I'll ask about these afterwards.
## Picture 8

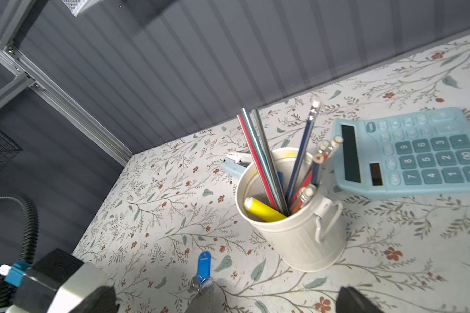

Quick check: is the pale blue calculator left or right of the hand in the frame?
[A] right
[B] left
[A]
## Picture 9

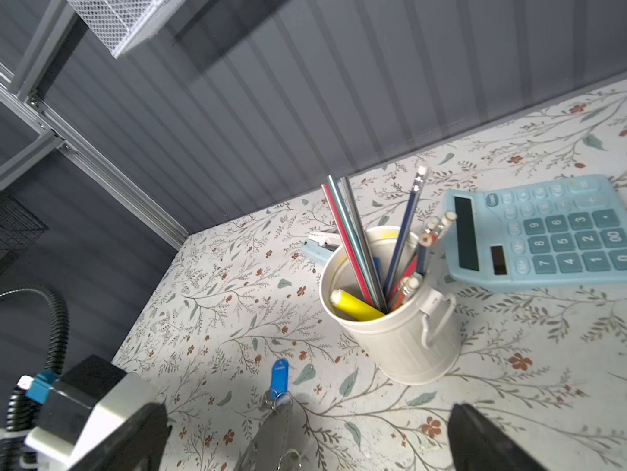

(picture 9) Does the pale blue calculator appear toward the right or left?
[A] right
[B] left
[A]
